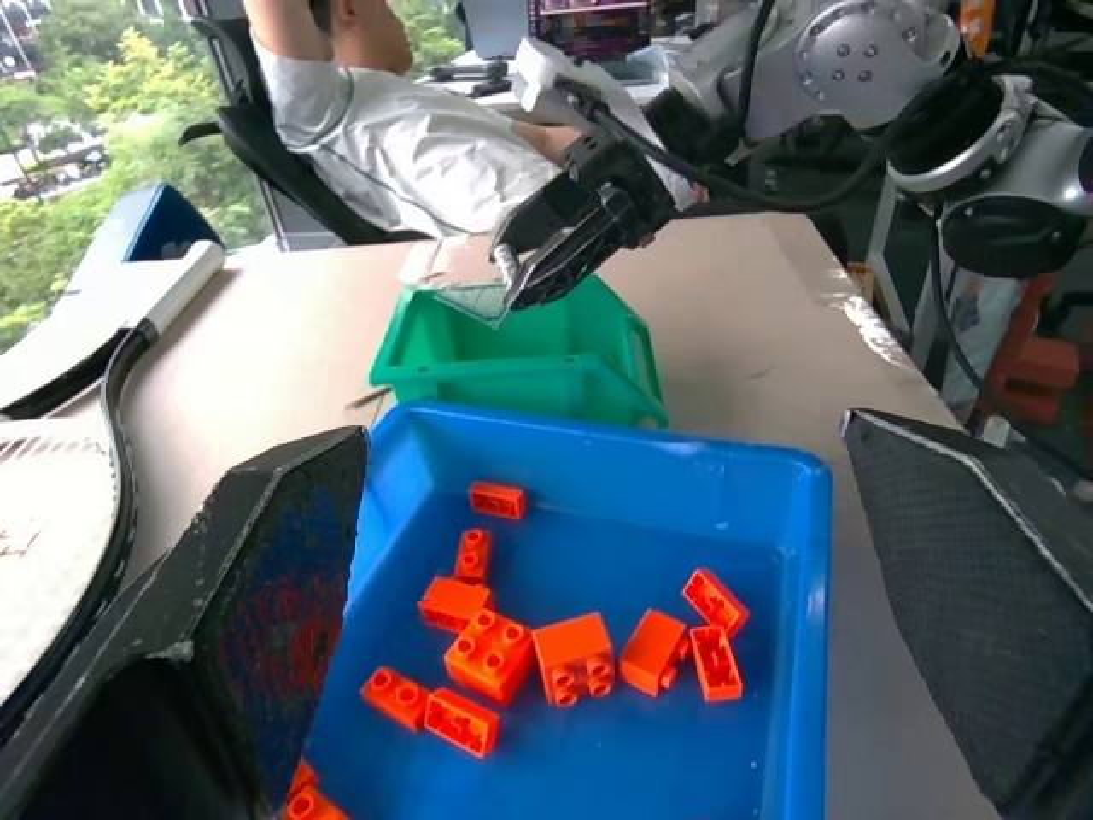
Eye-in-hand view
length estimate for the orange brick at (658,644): 3.1 cm.
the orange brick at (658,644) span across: 2.1 cm.
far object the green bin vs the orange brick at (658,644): The green bin.
